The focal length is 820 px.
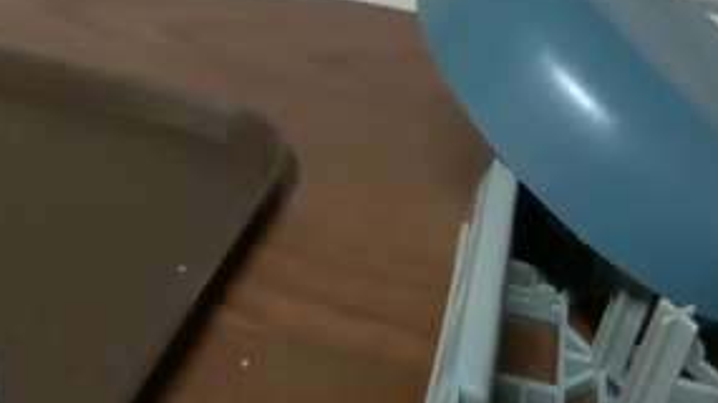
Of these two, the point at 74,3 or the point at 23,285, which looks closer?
the point at 23,285

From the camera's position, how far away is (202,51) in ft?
1.74

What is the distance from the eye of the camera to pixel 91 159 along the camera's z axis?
0.42m

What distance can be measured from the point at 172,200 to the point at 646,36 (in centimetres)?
23.2

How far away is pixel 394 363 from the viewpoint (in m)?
0.34

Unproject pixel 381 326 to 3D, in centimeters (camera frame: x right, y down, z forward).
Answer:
(1.0, 5.2, 35.4)

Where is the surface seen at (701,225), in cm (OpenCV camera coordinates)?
(11.3, 0.8, 26.9)

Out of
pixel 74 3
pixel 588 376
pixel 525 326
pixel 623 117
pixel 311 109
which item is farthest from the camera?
pixel 74 3

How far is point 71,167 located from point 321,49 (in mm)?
201

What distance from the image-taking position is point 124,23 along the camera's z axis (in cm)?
54.9

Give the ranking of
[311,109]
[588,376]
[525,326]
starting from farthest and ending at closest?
[311,109]
[525,326]
[588,376]

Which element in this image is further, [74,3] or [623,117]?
[74,3]

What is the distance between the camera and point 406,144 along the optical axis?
1.537 ft

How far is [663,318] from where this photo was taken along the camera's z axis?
0.23m

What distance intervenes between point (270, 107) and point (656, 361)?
298 mm

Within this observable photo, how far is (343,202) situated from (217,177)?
0.07m

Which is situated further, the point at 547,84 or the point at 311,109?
the point at 311,109

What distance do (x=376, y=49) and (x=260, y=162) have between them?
0.17 meters

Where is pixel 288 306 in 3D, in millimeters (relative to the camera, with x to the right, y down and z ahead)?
(-30, 44, 357)

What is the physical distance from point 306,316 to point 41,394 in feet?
0.35

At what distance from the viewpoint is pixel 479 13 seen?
28.6 cm

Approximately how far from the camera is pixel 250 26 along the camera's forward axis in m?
0.57

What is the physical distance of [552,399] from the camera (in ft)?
1.01
